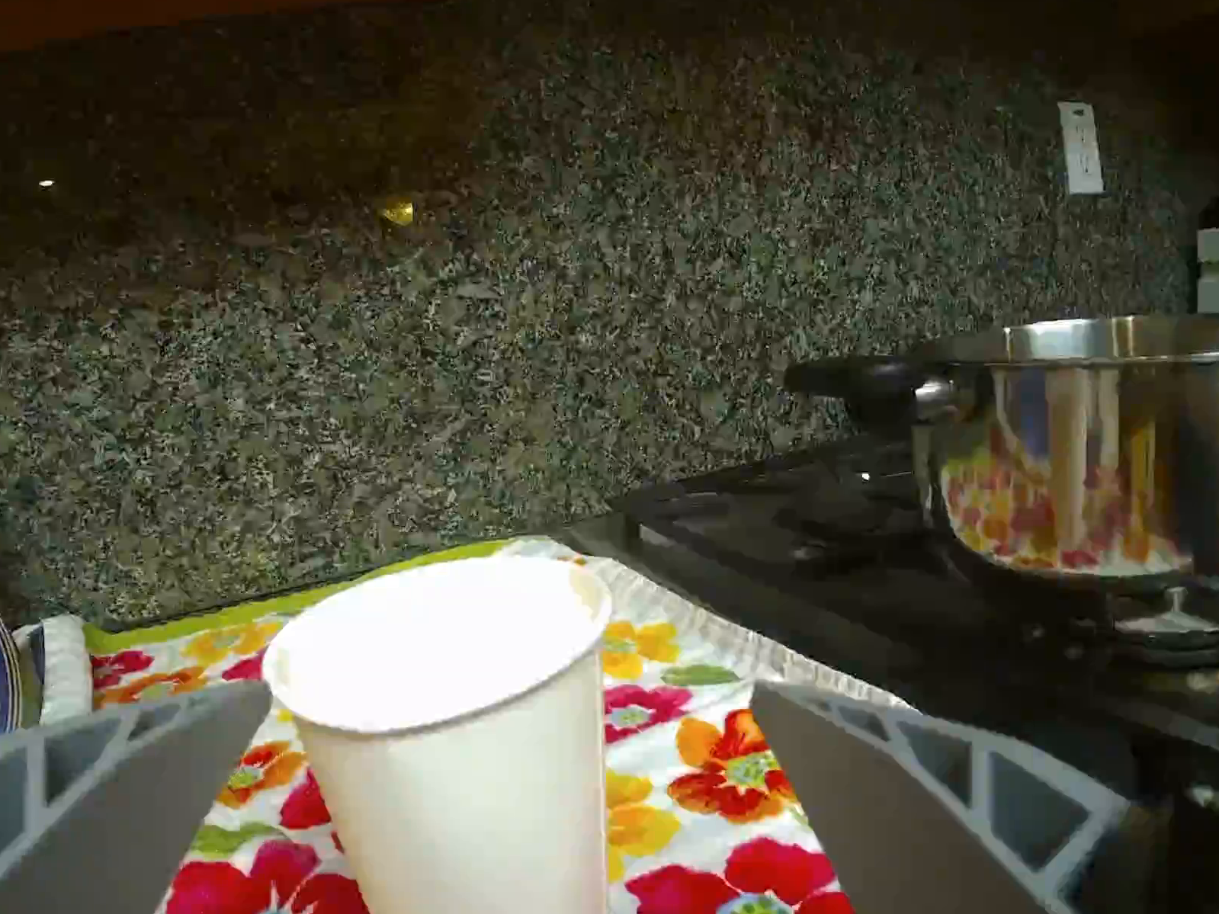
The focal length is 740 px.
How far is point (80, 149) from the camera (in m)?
0.513
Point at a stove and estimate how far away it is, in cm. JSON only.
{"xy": [809, 550], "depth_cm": 43.2}
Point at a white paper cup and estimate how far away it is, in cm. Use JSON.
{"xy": [403, 754], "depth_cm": 14.0}
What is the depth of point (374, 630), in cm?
20.0
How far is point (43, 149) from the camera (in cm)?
50.5
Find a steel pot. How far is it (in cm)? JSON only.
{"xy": [1121, 455], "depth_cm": 22.7}
